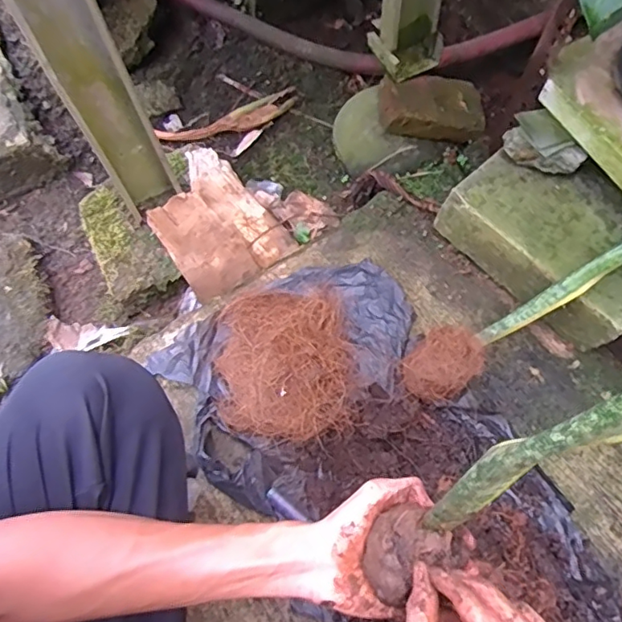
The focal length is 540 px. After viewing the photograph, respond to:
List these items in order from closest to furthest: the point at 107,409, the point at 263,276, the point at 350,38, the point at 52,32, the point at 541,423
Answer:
1. the point at 107,409
2. the point at 52,32
3. the point at 541,423
4. the point at 263,276
5. the point at 350,38

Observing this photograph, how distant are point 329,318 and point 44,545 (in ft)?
1.155

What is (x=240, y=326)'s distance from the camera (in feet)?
2.206

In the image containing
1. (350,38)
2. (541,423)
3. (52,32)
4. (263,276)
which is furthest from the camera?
(350,38)

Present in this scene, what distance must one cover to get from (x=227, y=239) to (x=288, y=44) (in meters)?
0.470

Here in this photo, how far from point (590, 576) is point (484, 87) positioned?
836 mm

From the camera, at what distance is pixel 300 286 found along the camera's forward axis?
0.695 metres

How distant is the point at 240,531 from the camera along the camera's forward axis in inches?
15.62

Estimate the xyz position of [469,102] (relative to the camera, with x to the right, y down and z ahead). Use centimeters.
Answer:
(23.7, -31.1, 80.3)

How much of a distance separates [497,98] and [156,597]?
99.4cm

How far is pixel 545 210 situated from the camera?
671 mm

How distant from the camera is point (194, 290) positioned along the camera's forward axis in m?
0.746

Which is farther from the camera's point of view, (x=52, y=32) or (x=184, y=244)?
(x=184, y=244)

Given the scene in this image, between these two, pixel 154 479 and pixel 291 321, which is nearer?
pixel 154 479

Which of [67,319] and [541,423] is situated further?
[67,319]

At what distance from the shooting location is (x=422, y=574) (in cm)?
33.1

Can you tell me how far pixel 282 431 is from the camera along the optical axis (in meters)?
0.575

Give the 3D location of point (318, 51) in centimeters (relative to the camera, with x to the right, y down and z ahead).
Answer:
(1.4, -47.3, 97.9)

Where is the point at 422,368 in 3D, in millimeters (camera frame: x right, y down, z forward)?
(125, 64, 603)

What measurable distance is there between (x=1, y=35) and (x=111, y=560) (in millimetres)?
998

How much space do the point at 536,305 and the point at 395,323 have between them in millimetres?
168

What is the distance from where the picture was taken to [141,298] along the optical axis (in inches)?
29.54

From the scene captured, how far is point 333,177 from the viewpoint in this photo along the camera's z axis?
2.899 feet
